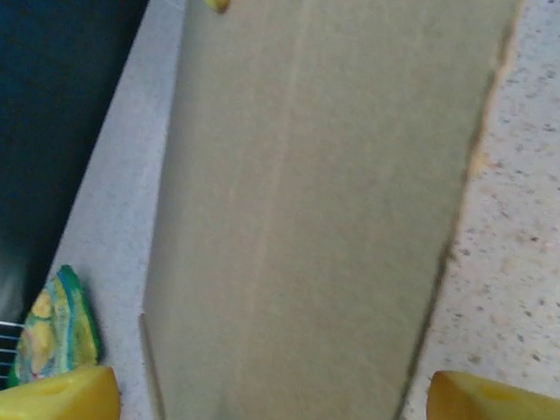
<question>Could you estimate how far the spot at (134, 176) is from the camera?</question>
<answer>Looks like 18 inches.</answer>
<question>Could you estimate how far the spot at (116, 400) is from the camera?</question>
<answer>Looks like 4 inches.</answer>
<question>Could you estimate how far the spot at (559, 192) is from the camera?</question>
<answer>Looks like 7 inches.</answer>
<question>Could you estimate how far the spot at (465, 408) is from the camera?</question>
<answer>Looks like 3 inches.</answer>
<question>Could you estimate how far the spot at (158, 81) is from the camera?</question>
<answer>Looks like 19 inches.</answer>
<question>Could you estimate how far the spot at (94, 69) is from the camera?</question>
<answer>Looks like 23 inches.</answer>
